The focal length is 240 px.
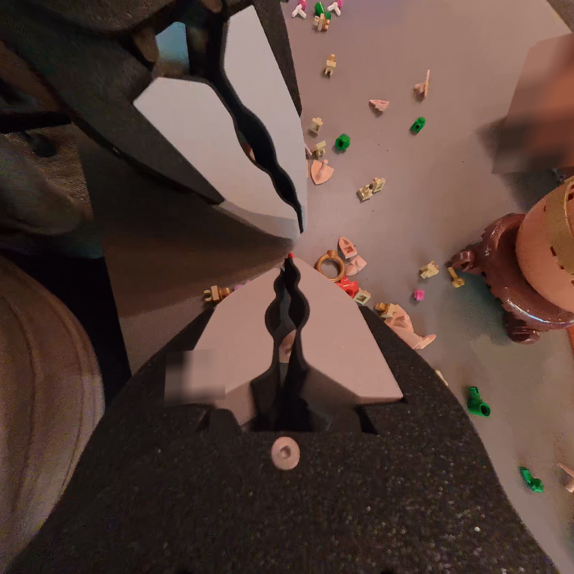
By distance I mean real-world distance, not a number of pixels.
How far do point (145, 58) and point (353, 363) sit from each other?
11.4 centimetres

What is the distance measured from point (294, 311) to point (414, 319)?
3.70 inches

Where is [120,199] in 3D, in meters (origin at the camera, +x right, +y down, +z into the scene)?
(-0.098, -0.052, 0.142)

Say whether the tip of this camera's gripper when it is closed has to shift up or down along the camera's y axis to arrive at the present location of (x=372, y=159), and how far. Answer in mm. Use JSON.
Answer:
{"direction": "up", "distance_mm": 88}

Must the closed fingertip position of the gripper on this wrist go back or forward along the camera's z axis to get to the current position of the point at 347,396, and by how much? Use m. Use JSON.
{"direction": "back", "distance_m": 0.079}

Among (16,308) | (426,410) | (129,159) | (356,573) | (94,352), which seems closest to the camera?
(356,573)

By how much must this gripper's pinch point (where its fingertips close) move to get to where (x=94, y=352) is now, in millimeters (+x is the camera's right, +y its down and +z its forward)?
(-146, 60, 41)

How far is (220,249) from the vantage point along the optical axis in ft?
0.476

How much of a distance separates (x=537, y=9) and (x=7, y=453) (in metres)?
0.649

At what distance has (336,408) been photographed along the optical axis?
0.066 m

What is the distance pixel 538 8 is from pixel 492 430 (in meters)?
0.508

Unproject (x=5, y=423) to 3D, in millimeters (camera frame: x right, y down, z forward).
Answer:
(-135, 65, 115)

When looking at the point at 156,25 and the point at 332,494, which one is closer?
the point at 332,494

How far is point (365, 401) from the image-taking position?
6.3 cm

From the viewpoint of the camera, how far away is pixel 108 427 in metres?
0.057

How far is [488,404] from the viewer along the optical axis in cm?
14.9

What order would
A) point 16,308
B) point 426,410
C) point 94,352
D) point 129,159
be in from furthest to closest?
point 94,352 → point 16,308 → point 129,159 → point 426,410

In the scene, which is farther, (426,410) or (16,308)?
(16,308)

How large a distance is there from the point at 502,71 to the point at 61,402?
47.7 centimetres

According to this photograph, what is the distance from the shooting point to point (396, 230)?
17.3 cm

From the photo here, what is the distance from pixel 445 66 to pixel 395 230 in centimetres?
20.2

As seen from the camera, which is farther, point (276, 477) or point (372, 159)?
point (372, 159)

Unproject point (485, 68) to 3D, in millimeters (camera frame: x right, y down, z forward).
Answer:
(205, -226, 249)

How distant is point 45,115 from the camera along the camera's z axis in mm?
203

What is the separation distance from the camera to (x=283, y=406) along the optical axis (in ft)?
0.420

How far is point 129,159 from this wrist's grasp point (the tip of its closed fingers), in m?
0.087

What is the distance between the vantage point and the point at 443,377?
14.9 cm
